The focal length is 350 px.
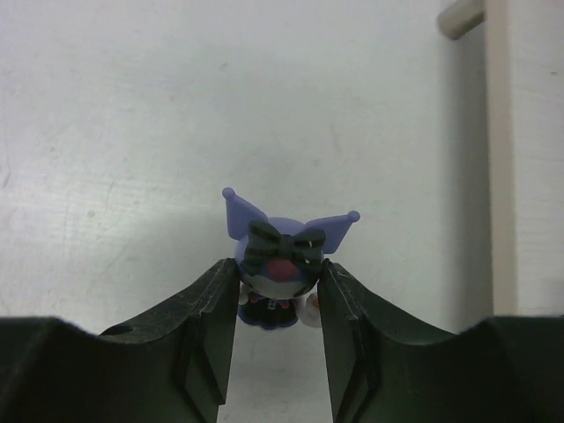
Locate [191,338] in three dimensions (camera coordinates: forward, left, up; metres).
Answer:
(0.082, 0.021, -0.031)

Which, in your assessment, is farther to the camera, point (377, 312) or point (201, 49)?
point (201, 49)

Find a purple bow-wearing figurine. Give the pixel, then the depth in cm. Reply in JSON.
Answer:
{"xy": [280, 256], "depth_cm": 12.8}

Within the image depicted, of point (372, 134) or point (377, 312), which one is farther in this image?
point (372, 134)

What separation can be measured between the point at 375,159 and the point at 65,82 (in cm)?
20.1

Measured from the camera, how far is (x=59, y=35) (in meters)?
0.19

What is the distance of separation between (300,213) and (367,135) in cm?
7.7

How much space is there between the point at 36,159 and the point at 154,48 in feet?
0.30

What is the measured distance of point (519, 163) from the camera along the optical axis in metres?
0.21

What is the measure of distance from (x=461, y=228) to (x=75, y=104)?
277mm

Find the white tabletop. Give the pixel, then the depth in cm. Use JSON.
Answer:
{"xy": [132, 106], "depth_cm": 20.2}

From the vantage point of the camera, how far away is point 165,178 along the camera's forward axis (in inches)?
8.05

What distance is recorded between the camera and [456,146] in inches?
10.74

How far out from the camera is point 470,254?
26.9 centimetres

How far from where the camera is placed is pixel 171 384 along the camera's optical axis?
6.8 cm

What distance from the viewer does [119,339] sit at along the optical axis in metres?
0.06

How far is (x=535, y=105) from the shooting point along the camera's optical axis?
0.702 ft

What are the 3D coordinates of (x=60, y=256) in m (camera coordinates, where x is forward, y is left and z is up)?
(0.185, 0.118, -0.025)

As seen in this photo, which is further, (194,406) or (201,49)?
(201,49)
